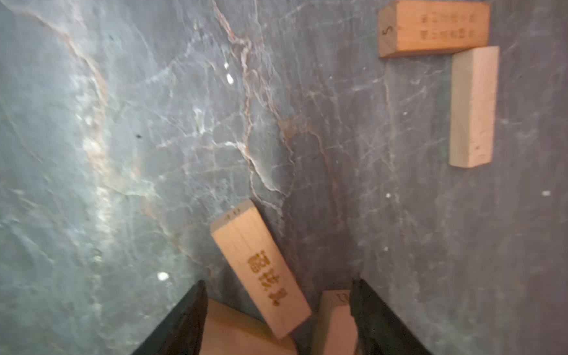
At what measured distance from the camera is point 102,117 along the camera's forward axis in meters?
0.093

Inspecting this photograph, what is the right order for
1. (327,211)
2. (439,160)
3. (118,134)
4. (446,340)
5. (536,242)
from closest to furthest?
(118,134) < (327,211) < (439,160) < (446,340) < (536,242)

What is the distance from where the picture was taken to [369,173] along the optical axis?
14.8cm

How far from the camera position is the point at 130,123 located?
9.7cm

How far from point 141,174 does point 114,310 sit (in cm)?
6.6

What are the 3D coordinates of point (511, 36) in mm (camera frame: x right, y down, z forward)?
(179, -103, 174)

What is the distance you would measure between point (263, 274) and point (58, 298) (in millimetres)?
95

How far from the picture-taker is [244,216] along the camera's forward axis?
108mm

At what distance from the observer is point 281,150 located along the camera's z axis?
4.89 inches

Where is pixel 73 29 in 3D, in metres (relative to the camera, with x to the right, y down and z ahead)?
(-0.086, -0.056, 0.084)

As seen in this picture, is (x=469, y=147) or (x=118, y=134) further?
(x=469, y=147)

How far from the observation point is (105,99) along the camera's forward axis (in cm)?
9.2

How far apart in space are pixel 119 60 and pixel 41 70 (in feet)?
0.092

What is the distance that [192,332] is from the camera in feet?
0.269

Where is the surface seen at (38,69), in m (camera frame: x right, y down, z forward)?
(-0.098, -0.040, 0.083)

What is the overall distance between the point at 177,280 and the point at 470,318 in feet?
0.887

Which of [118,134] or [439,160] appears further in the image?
[439,160]

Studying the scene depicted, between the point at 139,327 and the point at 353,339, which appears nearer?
the point at 139,327

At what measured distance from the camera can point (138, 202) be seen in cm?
10.4

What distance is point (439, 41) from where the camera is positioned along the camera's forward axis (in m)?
0.132

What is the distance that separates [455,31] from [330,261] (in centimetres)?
15.5

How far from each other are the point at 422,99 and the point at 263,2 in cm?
12.0

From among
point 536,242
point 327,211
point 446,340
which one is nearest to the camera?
point 327,211
